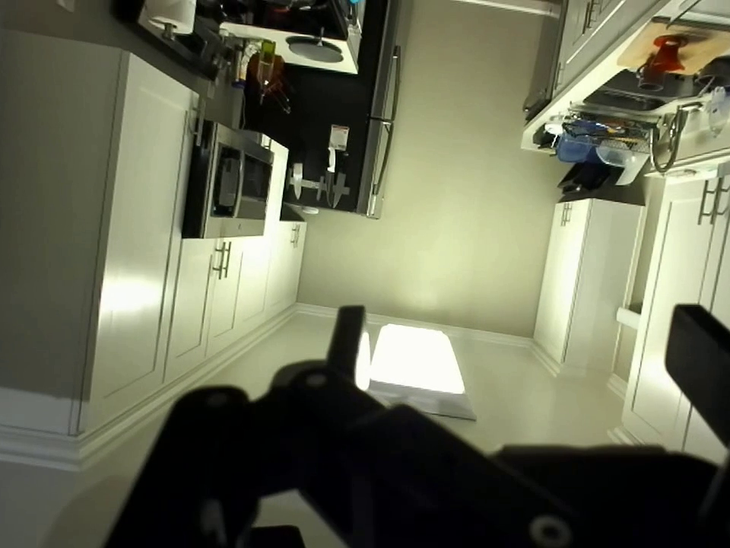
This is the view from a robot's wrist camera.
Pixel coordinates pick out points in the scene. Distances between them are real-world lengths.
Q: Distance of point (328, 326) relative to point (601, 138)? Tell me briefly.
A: Looks like 2.14 m.
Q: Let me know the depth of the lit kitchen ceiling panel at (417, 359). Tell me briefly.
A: Roughly 2.96 m.
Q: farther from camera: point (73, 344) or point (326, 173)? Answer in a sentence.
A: Point (326, 173) lies farther out.
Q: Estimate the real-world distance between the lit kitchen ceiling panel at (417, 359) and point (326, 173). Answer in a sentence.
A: The distance is about 1.29 m.
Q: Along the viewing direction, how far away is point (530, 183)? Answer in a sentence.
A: The depth is 4.13 m.
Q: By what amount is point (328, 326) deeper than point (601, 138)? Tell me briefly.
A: Close to 0.75 m.
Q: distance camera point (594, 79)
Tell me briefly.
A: Somewhere near 2.59 m.
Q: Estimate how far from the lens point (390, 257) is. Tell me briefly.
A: 4.26 m.
